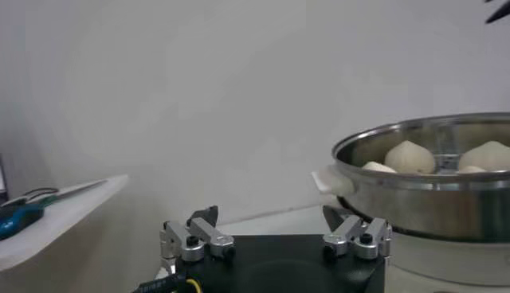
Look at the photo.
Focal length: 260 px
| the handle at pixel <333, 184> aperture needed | 42 mm |
